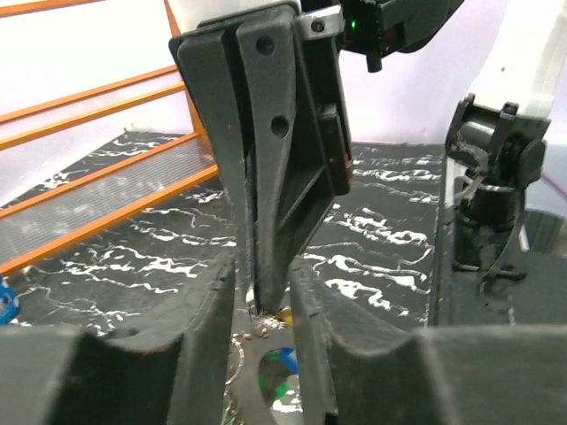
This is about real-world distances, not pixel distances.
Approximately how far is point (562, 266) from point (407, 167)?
26.7 centimetres

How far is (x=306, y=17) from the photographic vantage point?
161 mm

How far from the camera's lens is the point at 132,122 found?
910 mm

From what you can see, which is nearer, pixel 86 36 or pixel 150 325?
pixel 150 325

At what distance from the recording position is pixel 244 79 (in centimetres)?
16.6

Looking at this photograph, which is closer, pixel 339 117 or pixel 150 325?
pixel 150 325

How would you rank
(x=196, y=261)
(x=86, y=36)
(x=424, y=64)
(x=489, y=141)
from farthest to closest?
(x=86, y=36)
(x=424, y=64)
(x=196, y=261)
(x=489, y=141)

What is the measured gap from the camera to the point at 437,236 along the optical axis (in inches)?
18.41

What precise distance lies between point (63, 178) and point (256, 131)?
69.7cm

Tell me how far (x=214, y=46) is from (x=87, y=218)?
19.94 inches

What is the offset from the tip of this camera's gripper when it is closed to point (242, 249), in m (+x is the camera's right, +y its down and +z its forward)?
(-0.009, -0.003, 0.016)

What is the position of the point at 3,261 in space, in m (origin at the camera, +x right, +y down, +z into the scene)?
(-0.376, 0.066, 0.494)

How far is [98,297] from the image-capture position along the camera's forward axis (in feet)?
1.42

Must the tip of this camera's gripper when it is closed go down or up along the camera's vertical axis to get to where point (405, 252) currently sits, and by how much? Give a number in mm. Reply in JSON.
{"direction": "down", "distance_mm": 28}

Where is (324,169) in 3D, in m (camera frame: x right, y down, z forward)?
(0.021, -0.022, 0.199)

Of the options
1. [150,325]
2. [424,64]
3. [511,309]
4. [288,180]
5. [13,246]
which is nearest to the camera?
[150,325]

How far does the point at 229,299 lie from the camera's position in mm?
118

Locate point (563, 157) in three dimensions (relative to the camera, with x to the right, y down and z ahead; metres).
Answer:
(0.431, -0.085, 0.603)

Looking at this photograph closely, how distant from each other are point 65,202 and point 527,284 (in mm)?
659

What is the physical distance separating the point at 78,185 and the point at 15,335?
0.71m

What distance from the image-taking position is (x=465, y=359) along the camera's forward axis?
0.105ft

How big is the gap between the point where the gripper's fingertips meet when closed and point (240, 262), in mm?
19

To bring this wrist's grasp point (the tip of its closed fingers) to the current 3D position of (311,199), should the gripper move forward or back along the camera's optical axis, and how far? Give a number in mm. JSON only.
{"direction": "forward", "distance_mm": 54}

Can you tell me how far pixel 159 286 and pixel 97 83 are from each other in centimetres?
60.0

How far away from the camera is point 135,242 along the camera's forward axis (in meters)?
0.52

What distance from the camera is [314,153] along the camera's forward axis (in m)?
0.19
